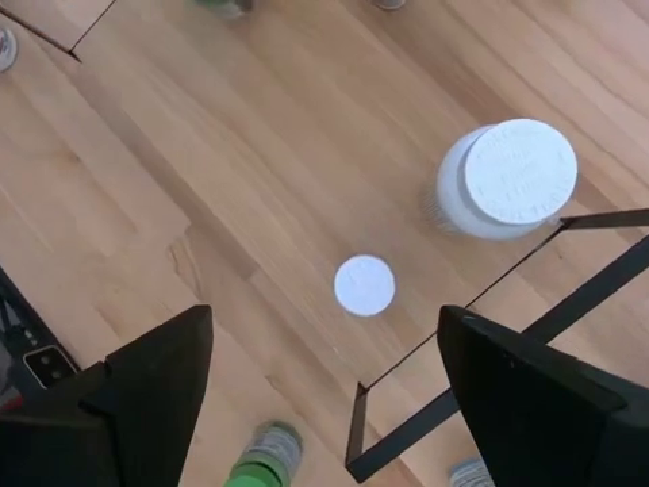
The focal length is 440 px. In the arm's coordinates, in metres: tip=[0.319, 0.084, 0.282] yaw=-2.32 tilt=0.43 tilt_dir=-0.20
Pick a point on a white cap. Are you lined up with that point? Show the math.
White cap: at (365, 277)
Going straight down, the gripper lands at: (372, 279)
Gap right in the image ≈ -0.004 m
Gap up in the image ≈ 0.001 m
Image right, in the arm's axes = (cos(yaw), sin(yaw)) = (cos(-2.32), sin(-2.32)) = (-0.681, -0.732)
Image up, in the arm's axes = (-sin(yaw), cos(yaw)) = (0.732, -0.681)
Move = gap right · image right + gap up · image up = -0.004 · (-0.681, -0.732) + 0.001 · (0.732, -0.681) = (0.003, 0.002) m
Target = tip + move = (0.319, 0.084) + (0.003, 0.002) = (0.322, 0.086) m
Length of the move = √(0.003² + 0.002²) = 0.004 m
Lined up (within 0.02 m)? 0.004 < 0.02, so yes
